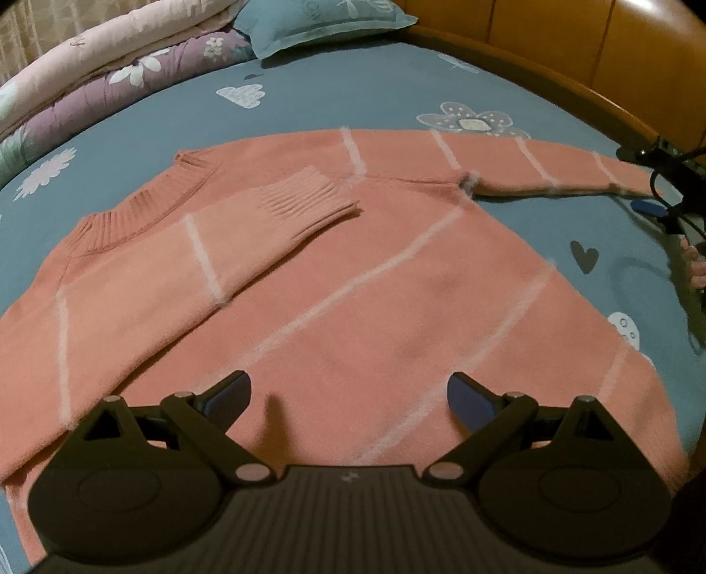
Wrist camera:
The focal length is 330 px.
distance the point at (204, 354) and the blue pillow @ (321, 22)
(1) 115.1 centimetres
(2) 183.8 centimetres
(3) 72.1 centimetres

(3) 72.1 centimetres

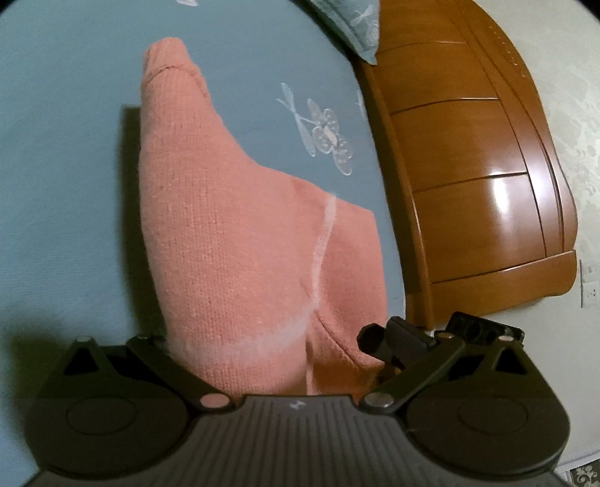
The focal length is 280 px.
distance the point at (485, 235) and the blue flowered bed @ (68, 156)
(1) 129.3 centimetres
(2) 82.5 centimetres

(2) 82.5 centimetres

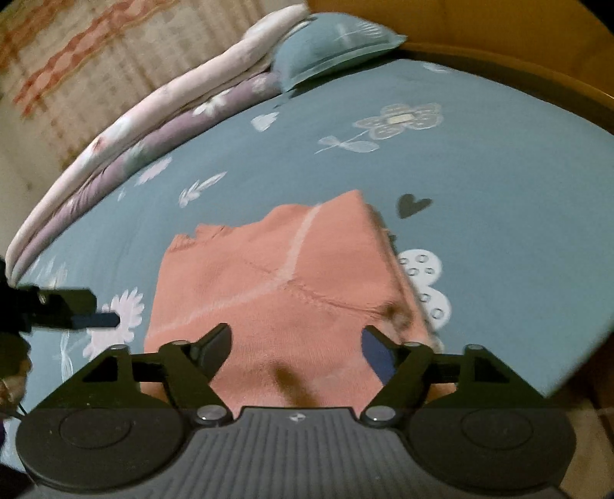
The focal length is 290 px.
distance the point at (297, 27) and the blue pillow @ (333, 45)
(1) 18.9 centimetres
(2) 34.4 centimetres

(1) 18.9 centimetres

